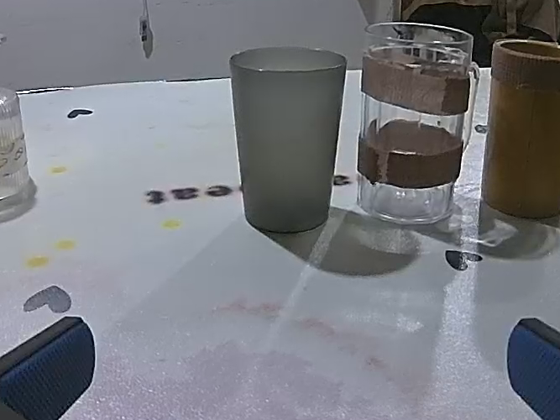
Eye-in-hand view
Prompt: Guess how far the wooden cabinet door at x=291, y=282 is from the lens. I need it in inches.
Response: I can't find the wooden cabinet door in this picture.

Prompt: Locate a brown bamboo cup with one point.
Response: x=531, y=128

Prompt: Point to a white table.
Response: x=269, y=371

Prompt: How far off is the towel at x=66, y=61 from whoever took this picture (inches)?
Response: I can't see the towel here.

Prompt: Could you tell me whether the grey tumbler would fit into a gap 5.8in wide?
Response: Yes.

